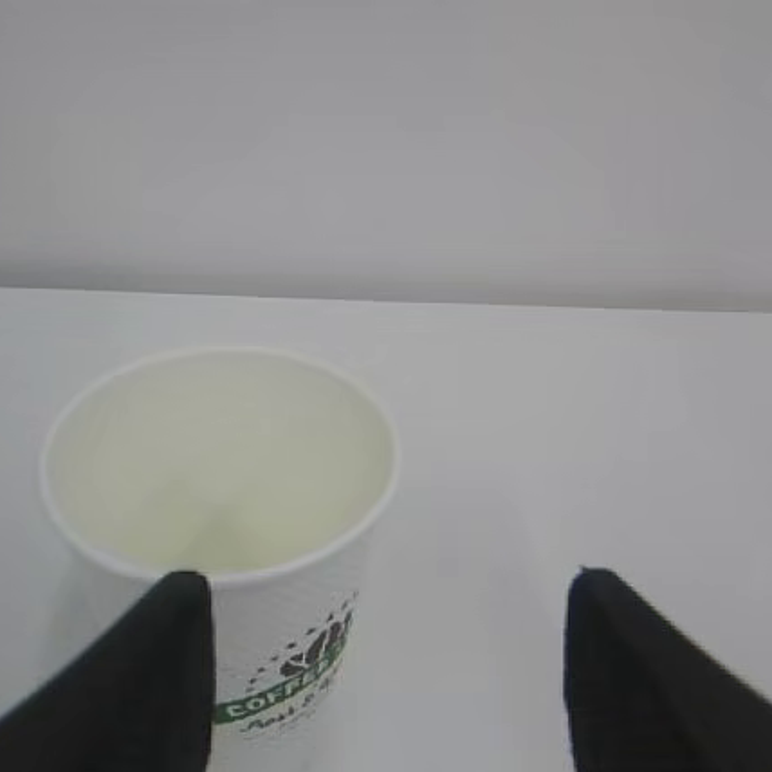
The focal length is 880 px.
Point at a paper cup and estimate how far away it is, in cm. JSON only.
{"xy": [238, 468], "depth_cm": 26.8}
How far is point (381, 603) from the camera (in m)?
0.327
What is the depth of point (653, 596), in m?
0.338
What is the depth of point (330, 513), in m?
0.258
